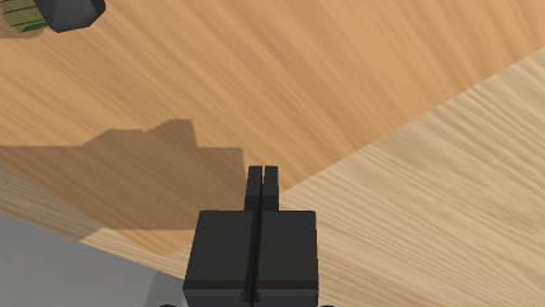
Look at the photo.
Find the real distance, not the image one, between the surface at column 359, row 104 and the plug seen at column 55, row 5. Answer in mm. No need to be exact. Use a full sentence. distance from the surface at column 359, row 104 to the plug seen at column 55, row 5 is roughly 123 millimeters
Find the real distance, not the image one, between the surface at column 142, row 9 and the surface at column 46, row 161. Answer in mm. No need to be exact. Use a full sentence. distance from the surface at column 142, row 9 to the surface at column 46, row 161 is roughly 104 millimeters
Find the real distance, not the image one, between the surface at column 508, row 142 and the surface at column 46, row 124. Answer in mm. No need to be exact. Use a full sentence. distance from the surface at column 508, row 142 to the surface at column 46, row 124 is roughly 219 millimeters
